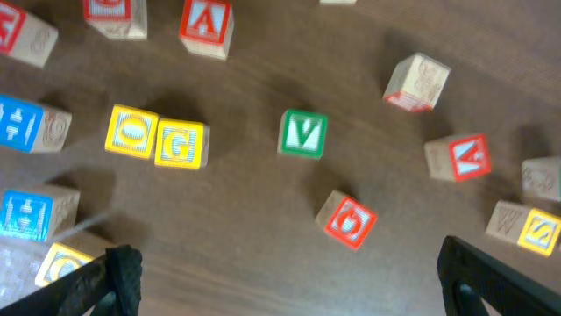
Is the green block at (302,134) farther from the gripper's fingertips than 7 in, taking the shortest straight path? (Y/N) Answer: N
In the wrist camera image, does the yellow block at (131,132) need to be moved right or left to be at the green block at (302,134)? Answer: Right
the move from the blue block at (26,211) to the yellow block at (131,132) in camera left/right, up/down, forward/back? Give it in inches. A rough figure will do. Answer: Right: 3 in; up: 2 in; forward: 0 in
